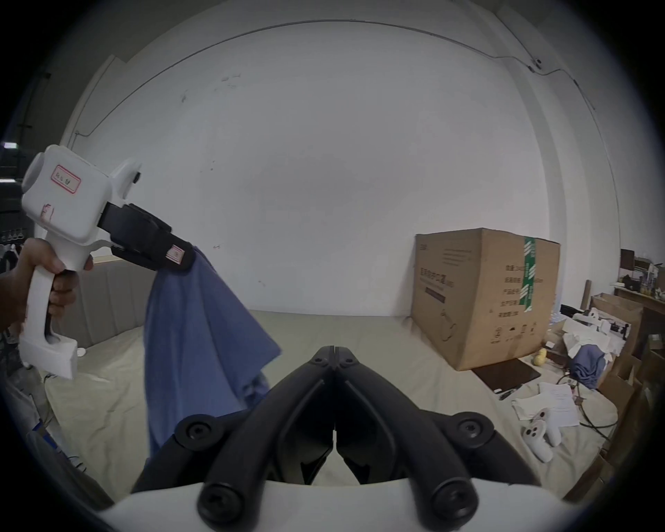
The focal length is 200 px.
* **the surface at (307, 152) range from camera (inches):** 42.2
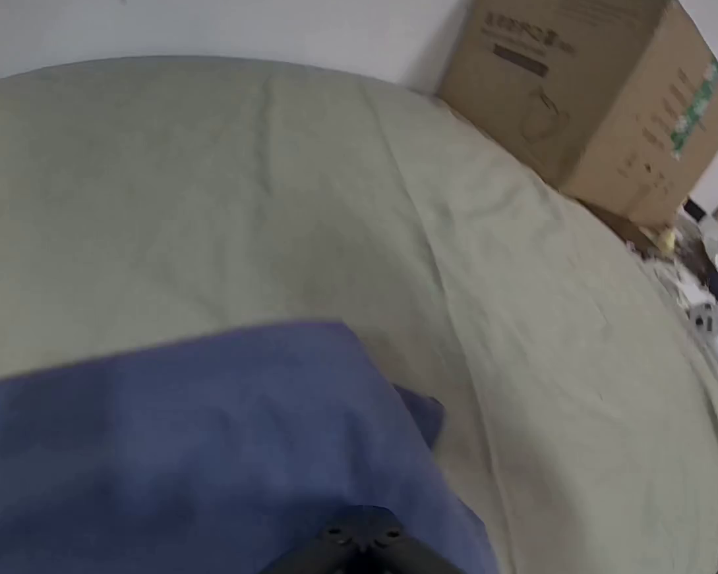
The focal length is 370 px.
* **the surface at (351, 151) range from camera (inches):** 17.7
